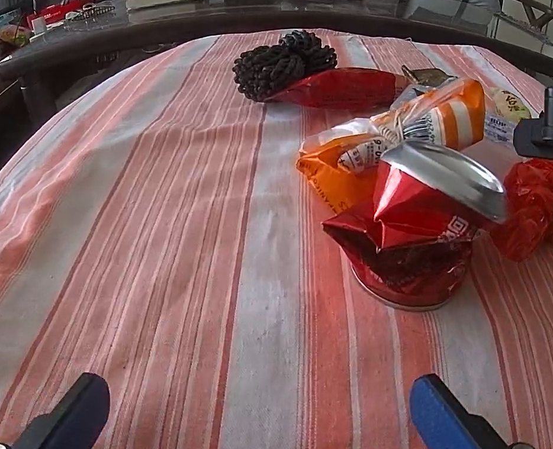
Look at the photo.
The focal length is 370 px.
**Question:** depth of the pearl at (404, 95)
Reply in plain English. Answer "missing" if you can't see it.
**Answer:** missing

**Question:** Guess how far the crushed red can at (413, 231) is from the lens. Reply in plain English. Answer "missing" if you can't see it.
**Answer:** The camera depth at the crushed red can at (413, 231) is 4.7 inches.

**Question:** Is the round table at (145, 273) nearer to the camera than the surface at (11, 37), or the other way round? Reply in plain English. Answer "missing" if you can't see it.
**Answer:** For the surface at (11, 37) versus the round table at (145, 273), closer to the camera is the round table at (145, 273).

**Question:** How far from the surface at (452, 381) is the surface at (28, 408)? Reply in plain English.
**Answer:** The straight-line distance between the surface at (28, 408) and the surface at (452, 381) is 6.4 inches.

**Question:** Say which is more distant from the camera: the orange snack wrapper at (389, 136) or the surface at (260, 427). Reply in plain English. Answer "missing" if you can't see it.
**Answer:** Between the orange snack wrapper at (389, 136) and the surface at (260, 427), the more distant from the lens is the orange snack wrapper at (389, 136).

